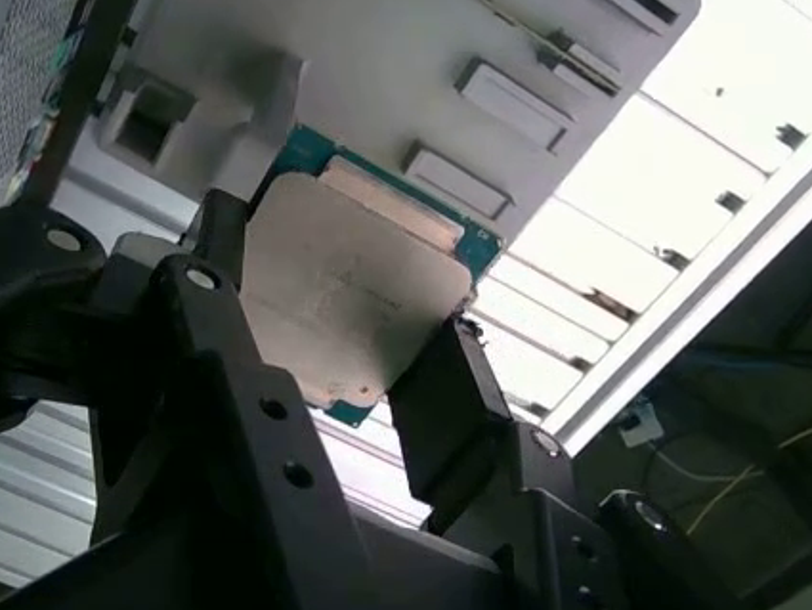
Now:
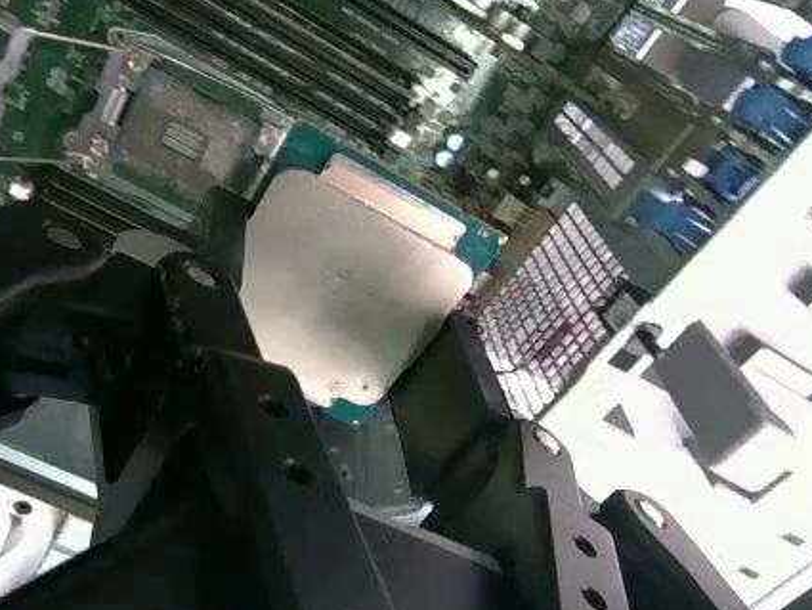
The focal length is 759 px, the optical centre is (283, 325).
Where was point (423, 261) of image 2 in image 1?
moved
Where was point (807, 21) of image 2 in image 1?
out of view
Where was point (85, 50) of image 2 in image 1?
out of view
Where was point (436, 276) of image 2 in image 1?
moved
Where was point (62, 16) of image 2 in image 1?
out of view
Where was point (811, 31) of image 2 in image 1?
out of view
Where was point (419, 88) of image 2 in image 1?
out of view
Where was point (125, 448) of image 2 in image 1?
on the gripper
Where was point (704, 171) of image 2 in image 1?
out of view
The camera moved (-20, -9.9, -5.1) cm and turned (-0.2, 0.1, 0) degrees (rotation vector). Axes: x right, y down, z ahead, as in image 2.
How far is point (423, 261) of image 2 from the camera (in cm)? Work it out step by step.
Match in image 1: it moved, so can't triangulate
Depth by eye ≈ 13.9 cm
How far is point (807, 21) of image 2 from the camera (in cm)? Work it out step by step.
Match in image 1: out of view, so can't triangulate
Depth by eye ≈ 23.2 cm
